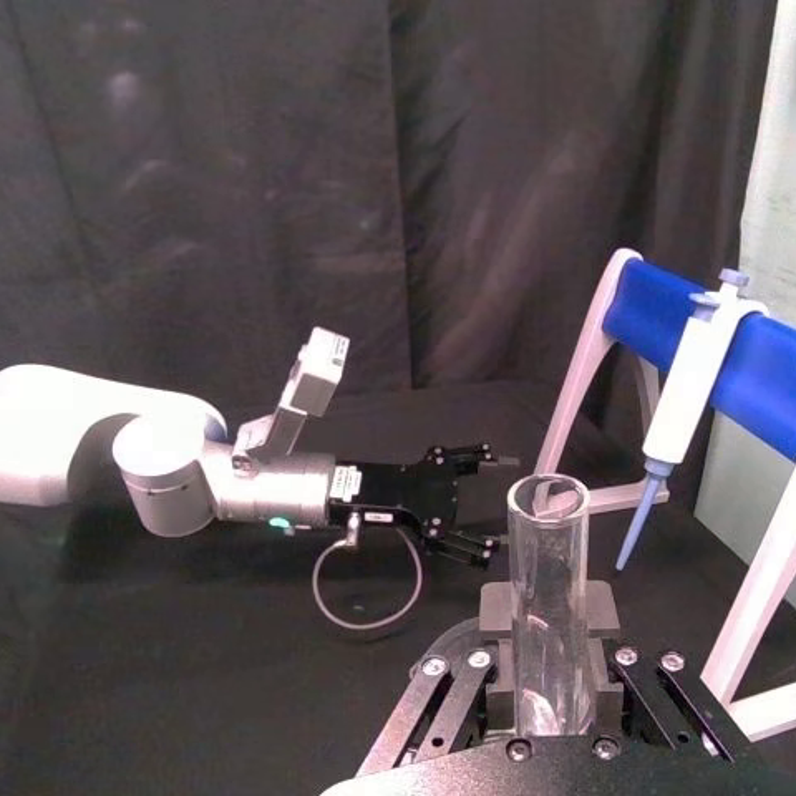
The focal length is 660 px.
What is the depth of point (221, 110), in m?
0.724
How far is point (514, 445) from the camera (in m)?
0.819
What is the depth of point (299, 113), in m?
0.748
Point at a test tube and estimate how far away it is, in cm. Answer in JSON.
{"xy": [548, 504], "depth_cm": 13.9}
